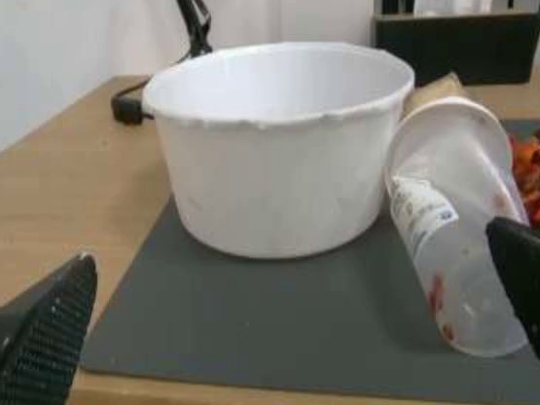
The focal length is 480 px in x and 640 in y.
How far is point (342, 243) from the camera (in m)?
0.369
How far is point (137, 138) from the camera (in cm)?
61.4
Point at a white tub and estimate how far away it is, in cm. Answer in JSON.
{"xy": [276, 130], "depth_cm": 30.8}
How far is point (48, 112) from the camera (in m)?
0.950
